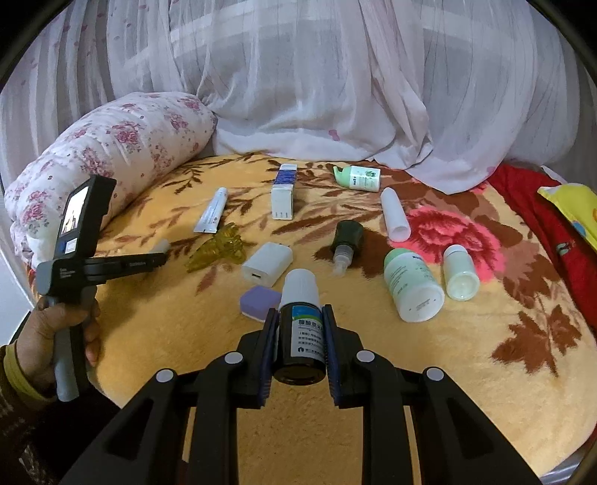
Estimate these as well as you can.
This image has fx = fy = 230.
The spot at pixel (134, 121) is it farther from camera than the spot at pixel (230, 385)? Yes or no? yes
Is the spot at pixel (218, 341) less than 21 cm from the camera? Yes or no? yes
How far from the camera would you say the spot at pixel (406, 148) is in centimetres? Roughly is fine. 44
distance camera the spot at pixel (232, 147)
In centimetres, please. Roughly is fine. 63
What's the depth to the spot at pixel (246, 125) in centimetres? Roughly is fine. 59
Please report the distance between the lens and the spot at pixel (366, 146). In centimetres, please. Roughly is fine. 50
